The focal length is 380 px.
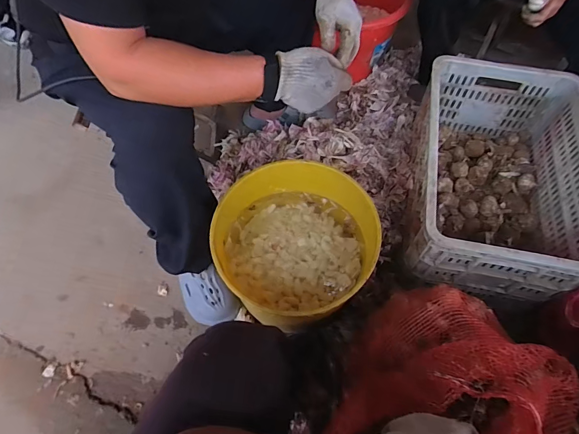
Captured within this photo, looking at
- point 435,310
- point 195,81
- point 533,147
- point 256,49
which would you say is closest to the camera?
point 195,81

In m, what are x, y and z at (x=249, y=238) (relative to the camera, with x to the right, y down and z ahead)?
(-0.091, 0.049, 0.875)

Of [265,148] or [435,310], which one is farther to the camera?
[265,148]

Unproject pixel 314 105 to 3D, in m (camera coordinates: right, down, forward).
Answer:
(0.041, -0.185, 0.624)

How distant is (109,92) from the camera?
579 millimetres

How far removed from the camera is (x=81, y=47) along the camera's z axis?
0.530 meters

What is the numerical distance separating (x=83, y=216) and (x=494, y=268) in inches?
40.37

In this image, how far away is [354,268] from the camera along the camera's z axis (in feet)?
2.667

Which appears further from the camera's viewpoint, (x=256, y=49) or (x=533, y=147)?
(x=533, y=147)

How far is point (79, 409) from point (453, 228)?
0.952 meters

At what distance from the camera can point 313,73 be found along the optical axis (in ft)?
1.923

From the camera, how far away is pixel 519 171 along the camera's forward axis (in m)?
1.020

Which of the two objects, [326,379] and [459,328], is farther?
[326,379]

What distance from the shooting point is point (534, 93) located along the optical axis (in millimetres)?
988

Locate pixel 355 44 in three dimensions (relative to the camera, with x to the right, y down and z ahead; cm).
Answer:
(12.8, -33.3, 72.1)

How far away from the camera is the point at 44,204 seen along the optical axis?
41.05 inches

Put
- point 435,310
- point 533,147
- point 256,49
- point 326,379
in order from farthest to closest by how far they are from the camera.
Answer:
1. point 533,147
2. point 256,49
3. point 326,379
4. point 435,310

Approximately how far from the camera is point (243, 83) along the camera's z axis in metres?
0.571

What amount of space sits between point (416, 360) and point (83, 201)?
93.7cm

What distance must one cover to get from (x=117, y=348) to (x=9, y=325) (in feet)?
0.847

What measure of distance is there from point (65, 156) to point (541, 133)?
137.4cm

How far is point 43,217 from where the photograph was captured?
1025 mm

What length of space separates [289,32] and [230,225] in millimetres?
530
